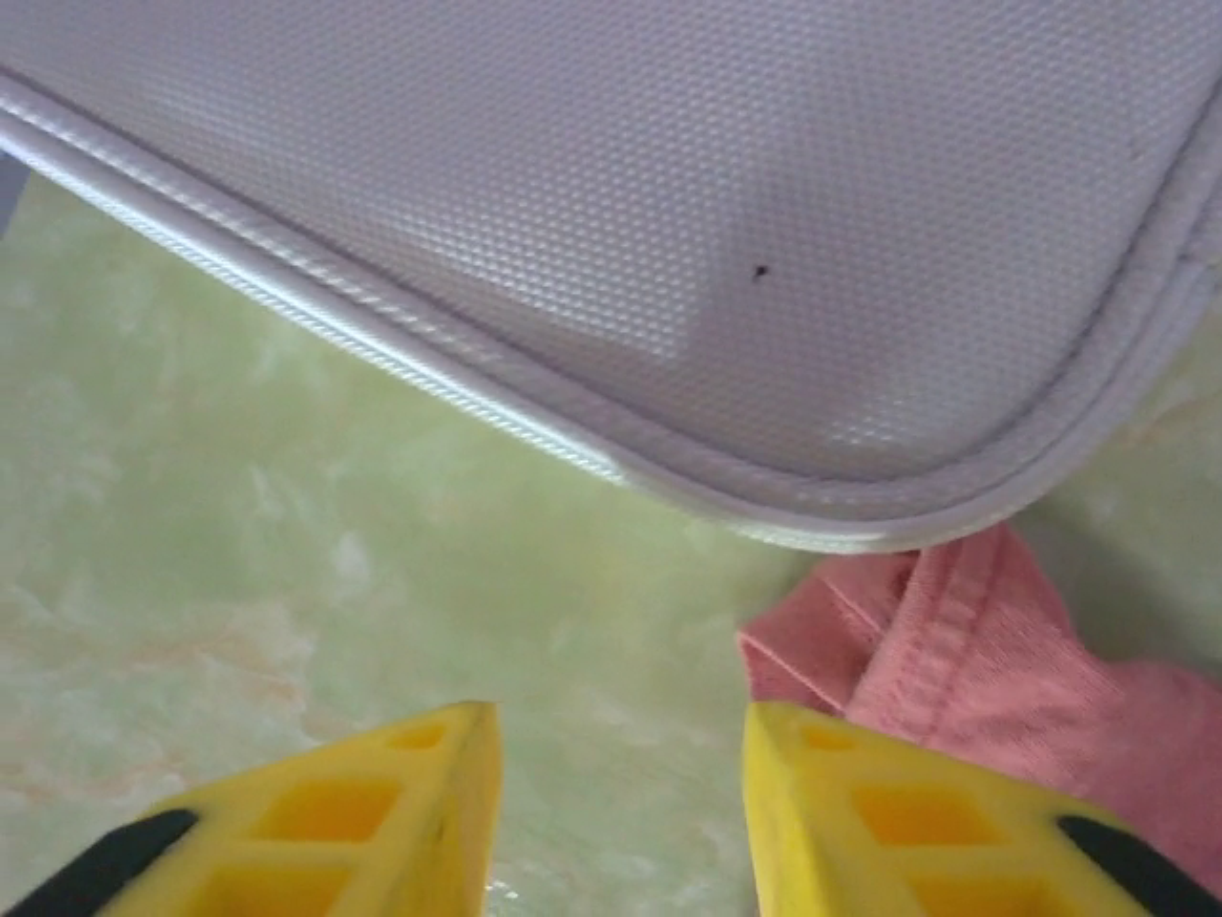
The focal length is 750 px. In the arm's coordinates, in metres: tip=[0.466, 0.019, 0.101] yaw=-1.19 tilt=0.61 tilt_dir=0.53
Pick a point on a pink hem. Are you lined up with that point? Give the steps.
Pink hem: at (955, 650)
Spot straight below the gripper: (657, 615)
Gap right in the picture ≈ 0.061 m
Gap up in the picture ≈ -0.003 m
Picture right, in the arm's axes = (cos(yaw), sin(yaw)) = (cos(-1.19), sin(-1.19)) = (0.372, -0.928)
Picture up, in the arm's axes = (-sin(yaw), cos(yaw)) = (0.928, 0.372)
Move = gap right × picture right + gap up × picture up = 0.061 × (0.372, -0.928) + (-0.003) × (0.928, 0.372) = (0.020, -0.058) m
Target = tip + move = (0.466, 0.019) + (0.020, -0.058) = (0.486, -0.039) m
Distance to move = √(0.020² + (-0.058)²) = 0.061 m
Lined up (within 0.02 m)? 0.061 ≥ 0.02, so no
